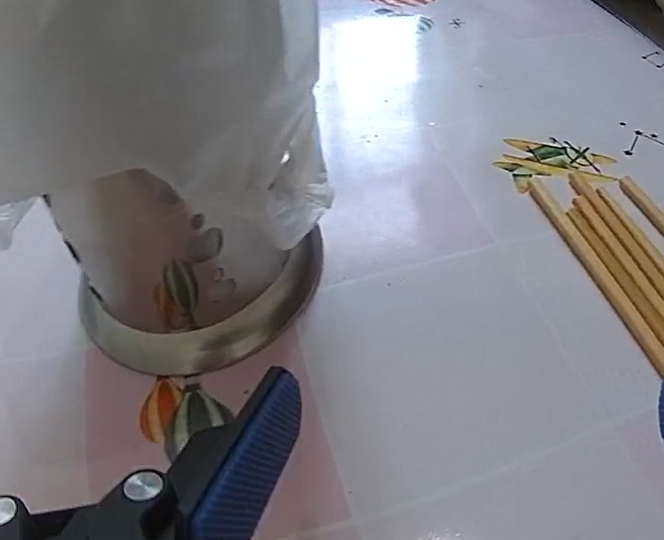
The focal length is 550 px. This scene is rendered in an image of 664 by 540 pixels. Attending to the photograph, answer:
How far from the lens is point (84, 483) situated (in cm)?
18.4

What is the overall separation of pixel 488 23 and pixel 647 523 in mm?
388

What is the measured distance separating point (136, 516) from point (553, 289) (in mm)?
197

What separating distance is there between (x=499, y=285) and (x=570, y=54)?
24.3cm

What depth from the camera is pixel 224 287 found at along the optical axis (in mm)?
203

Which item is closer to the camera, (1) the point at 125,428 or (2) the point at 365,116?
(1) the point at 125,428

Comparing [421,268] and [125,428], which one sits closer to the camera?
[125,428]

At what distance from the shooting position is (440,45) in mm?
382

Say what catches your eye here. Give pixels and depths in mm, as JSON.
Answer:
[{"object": "white plastic bag", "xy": [117, 66], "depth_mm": 114}, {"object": "chopsticks", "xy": [652, 280], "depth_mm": 215}, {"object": "metal utensil holder", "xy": [206, 298], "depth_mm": 204}]

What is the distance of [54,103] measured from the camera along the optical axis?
11.4 centimetres

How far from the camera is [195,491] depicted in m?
0.085

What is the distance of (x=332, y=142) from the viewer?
0.305m

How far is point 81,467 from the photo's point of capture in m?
0.188

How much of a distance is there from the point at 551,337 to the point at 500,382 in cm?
3.0

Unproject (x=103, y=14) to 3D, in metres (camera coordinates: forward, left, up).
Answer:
(0.108, 0.055, 0.055)

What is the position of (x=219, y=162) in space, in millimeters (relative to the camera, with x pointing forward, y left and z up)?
(141, 30, 27)

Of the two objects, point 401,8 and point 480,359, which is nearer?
point 480,359

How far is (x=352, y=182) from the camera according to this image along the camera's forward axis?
0.281m
